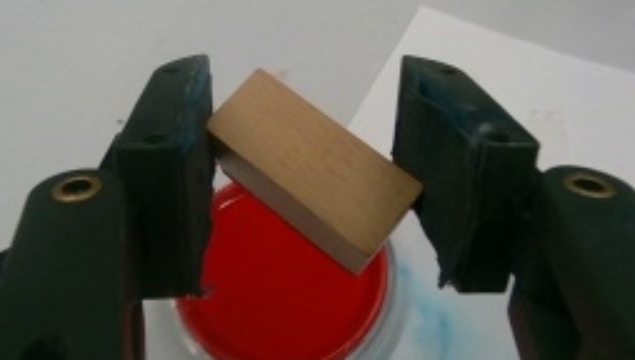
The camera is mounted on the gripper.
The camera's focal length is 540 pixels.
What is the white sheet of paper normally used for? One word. Writing
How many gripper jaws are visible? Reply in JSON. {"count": 2}
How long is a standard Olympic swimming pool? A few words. 50 metres long
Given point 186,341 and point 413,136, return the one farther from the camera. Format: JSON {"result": "point 186,341"}
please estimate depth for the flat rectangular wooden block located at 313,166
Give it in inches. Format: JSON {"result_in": 3}
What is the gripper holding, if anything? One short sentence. It is holding a rectangular wooden block.
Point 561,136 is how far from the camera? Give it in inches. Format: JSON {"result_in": 9}
